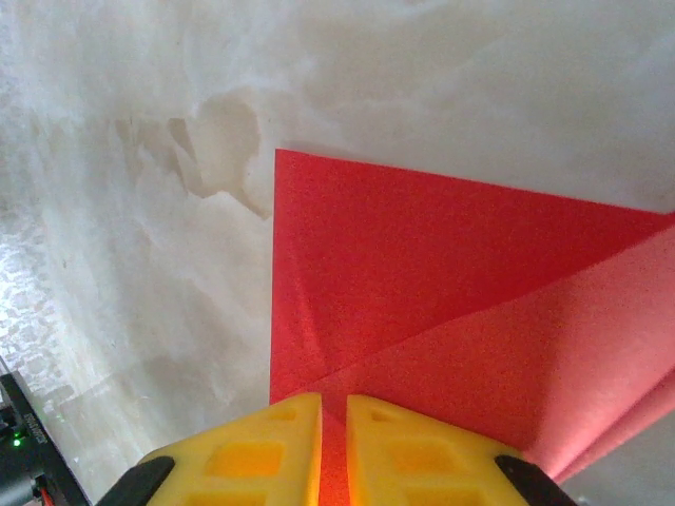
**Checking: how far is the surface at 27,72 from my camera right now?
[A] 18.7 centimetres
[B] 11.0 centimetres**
A

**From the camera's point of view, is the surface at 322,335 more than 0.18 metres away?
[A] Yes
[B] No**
B

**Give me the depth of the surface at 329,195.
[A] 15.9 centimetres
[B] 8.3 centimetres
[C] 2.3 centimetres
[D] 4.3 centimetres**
B

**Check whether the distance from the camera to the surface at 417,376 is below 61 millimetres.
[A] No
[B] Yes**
A

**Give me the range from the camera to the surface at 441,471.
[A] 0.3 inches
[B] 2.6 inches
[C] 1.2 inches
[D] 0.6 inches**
B

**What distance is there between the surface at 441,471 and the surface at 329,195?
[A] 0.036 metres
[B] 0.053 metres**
B

